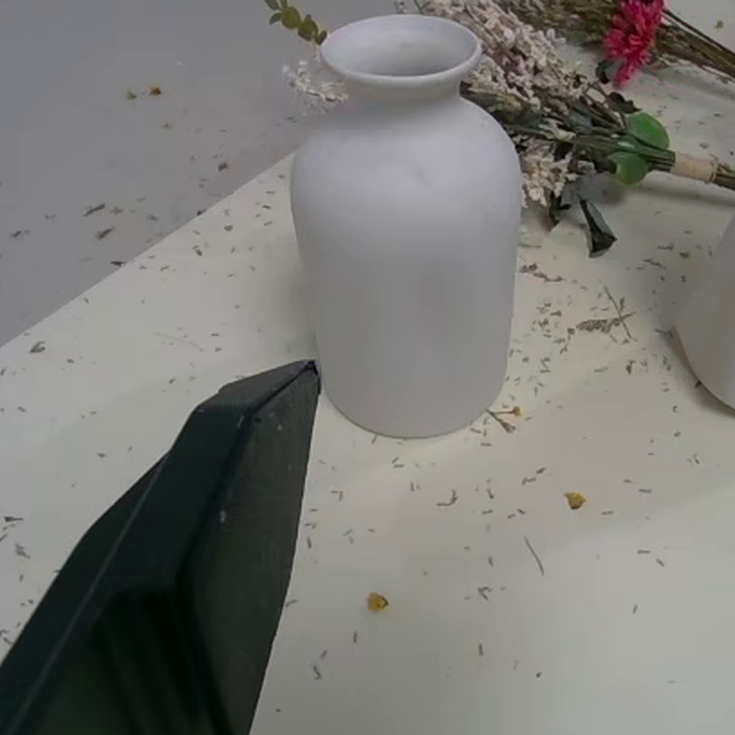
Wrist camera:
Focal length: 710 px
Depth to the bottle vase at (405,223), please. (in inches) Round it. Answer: Maybe 8 in.
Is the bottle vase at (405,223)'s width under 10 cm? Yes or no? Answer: yes
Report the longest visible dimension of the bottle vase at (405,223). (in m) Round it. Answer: Somewhere around 0.15 m.
